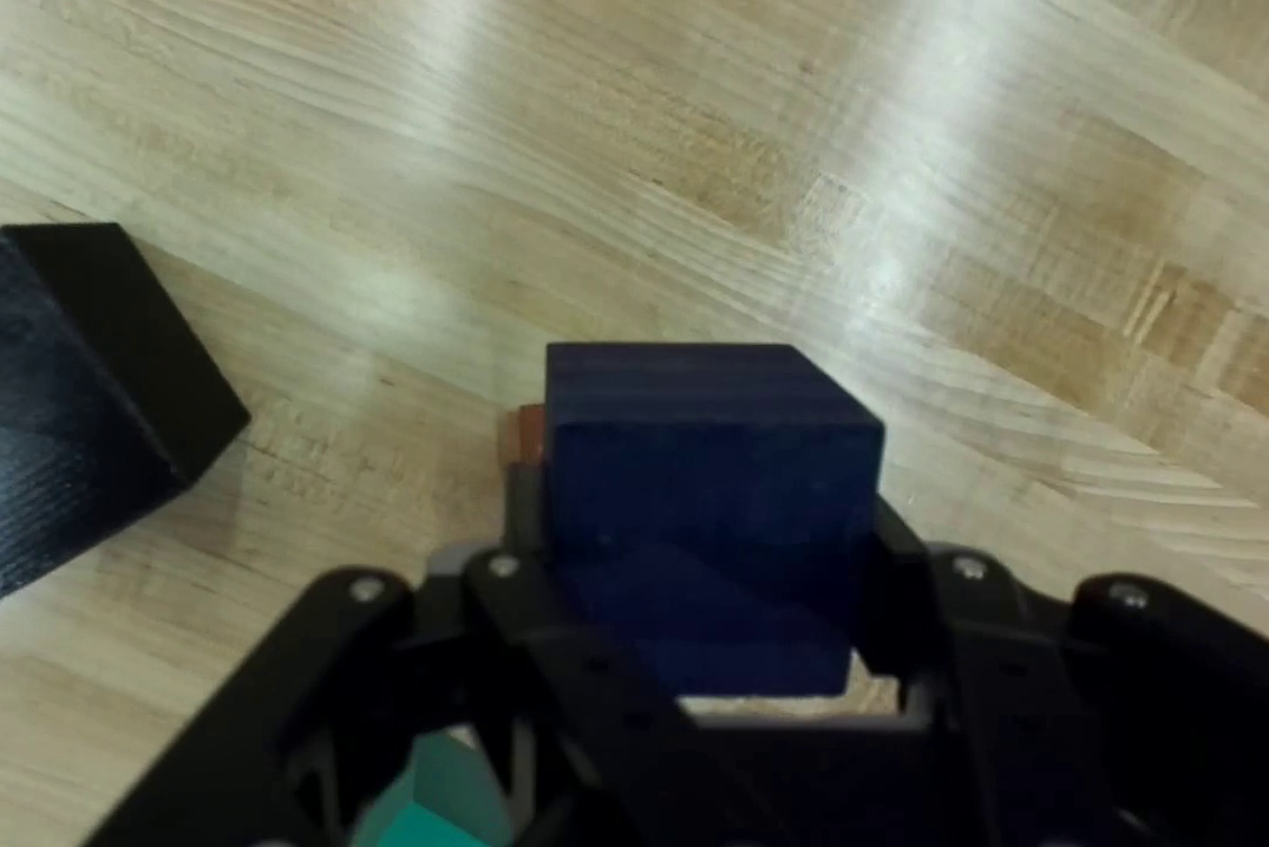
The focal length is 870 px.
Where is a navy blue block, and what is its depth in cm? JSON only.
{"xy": [708, 481], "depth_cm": 13.2}
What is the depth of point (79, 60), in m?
0.231
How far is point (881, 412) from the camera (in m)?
0.272
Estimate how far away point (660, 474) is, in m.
0.132
